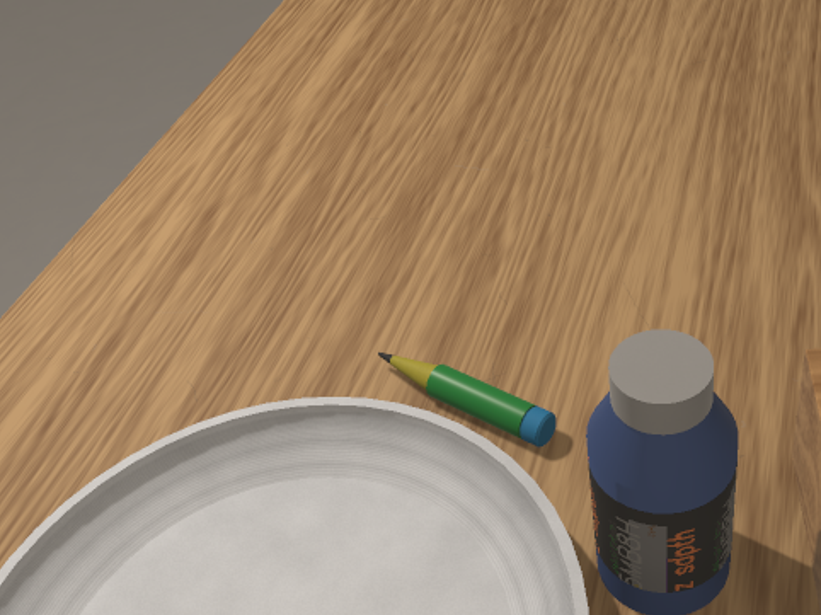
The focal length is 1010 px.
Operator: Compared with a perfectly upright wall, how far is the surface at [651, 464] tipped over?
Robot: ~28 deg
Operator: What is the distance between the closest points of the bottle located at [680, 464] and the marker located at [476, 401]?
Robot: ~0.04 m
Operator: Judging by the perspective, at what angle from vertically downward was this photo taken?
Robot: ~49 deg
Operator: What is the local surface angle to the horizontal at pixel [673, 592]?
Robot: ~89 deg
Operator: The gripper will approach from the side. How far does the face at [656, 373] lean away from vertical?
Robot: ~90 deg
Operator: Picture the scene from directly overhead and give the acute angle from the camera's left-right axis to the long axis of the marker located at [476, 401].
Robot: ~39 deg
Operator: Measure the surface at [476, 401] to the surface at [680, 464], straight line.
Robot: ~0.13 m
